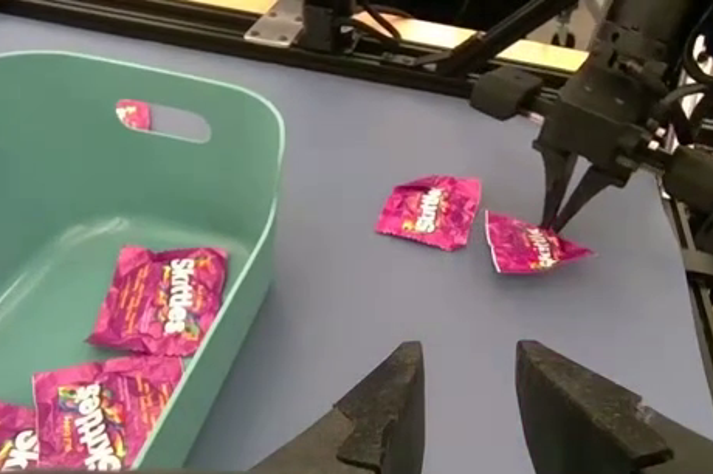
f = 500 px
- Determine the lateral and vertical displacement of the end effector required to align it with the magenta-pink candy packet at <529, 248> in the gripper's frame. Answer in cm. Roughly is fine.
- Right: 7 cm, then down: 5 cm
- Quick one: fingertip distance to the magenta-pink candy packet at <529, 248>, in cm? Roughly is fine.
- 29 cm
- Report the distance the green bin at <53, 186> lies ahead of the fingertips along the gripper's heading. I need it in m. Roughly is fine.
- 0.24 m
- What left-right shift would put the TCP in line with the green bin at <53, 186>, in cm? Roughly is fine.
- Left: 26 cm
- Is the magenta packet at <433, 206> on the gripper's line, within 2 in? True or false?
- True
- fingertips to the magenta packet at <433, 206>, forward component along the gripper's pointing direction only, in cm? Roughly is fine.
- 32 cm
